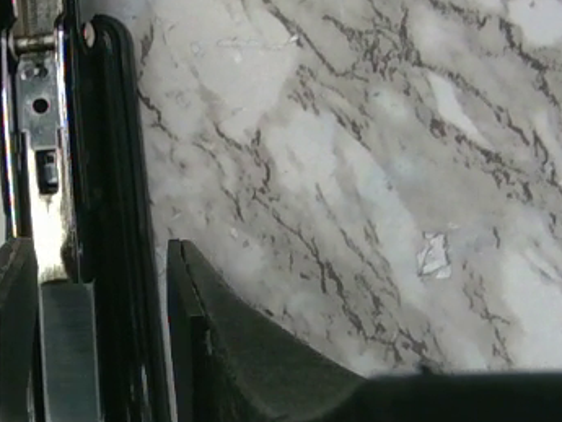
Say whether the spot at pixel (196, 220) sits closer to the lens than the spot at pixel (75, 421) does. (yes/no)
No
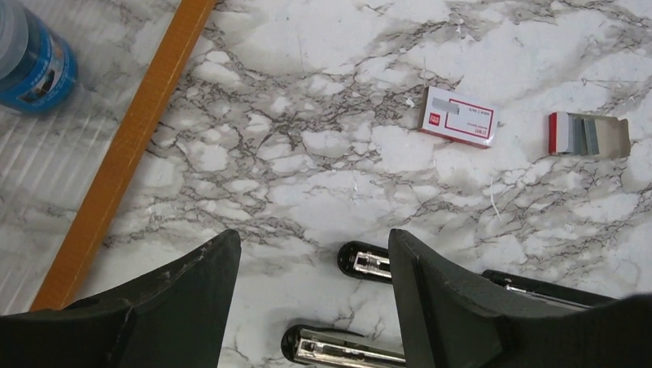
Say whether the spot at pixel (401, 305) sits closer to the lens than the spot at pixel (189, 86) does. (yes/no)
Yes
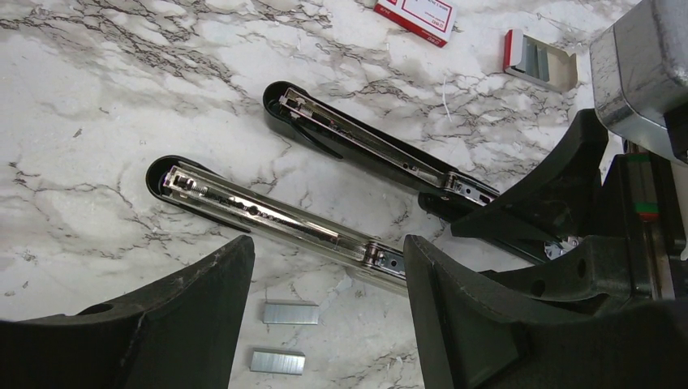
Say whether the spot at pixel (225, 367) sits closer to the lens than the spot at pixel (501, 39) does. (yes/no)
Yes
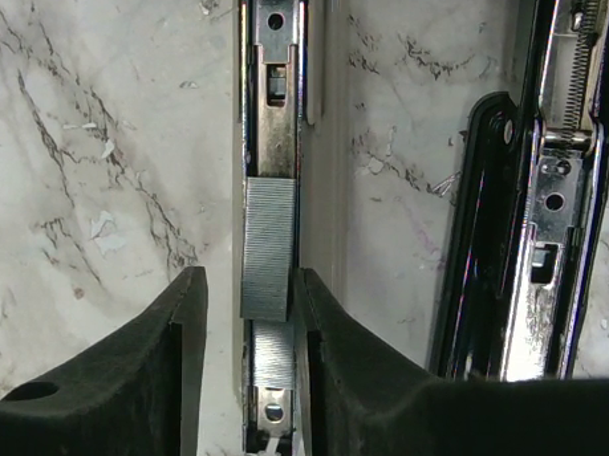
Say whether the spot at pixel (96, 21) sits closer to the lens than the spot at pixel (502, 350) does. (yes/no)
No
